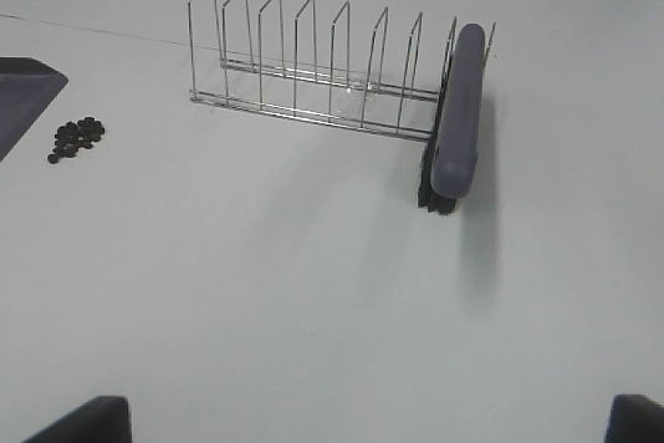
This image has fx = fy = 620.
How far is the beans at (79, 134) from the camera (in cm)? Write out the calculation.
True span ≈ 5.4 cm
Opposite edges: (52, 149), (101, 123)
Apparent span = √((101 − 52)² + (149 − 123)²) = 55 px
Distance from the camera = focal length × true span ÷ apparent span = 620 × 5.4 ÷ 55 = 60.9 cm
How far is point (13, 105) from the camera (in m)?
0.622
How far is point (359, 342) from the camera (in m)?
0.454
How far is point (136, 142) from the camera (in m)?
0.601
